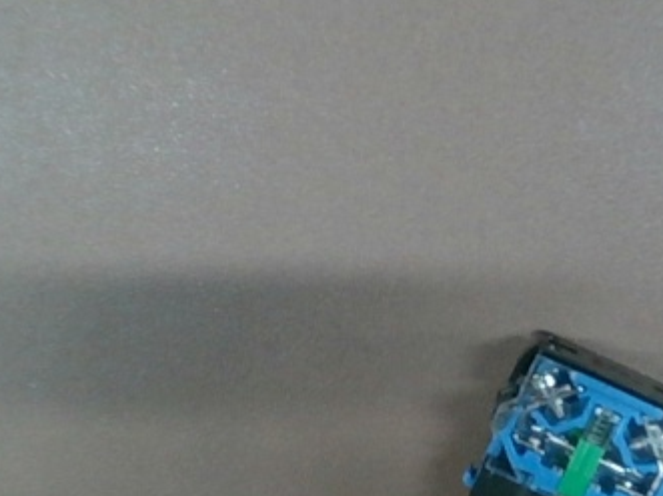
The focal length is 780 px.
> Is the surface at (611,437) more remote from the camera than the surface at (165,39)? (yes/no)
no
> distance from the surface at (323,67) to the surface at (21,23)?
about 7.2 cm
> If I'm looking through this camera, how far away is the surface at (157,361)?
about 18.6 cm
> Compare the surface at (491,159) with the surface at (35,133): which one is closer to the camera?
the surface at (491,159)
